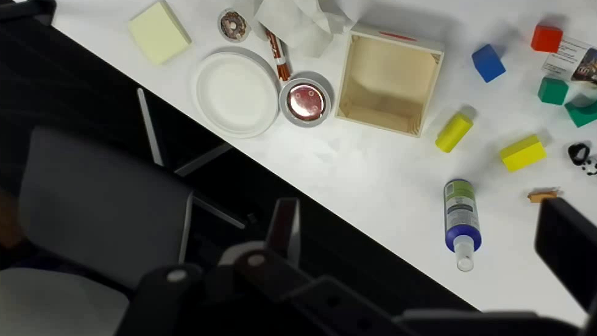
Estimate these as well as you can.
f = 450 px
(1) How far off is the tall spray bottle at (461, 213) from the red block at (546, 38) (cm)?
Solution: Somewhere around 26.5 centimetres.
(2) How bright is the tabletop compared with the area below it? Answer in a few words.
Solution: Much brighter
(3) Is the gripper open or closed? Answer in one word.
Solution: Open
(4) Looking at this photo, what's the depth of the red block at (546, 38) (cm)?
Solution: I'd say 56.6 centimetres.
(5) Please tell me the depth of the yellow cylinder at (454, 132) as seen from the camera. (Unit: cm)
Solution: Looks like 66.8 centimetres.
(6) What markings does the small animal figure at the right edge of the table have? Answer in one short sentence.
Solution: It has black and white patches like a panda.
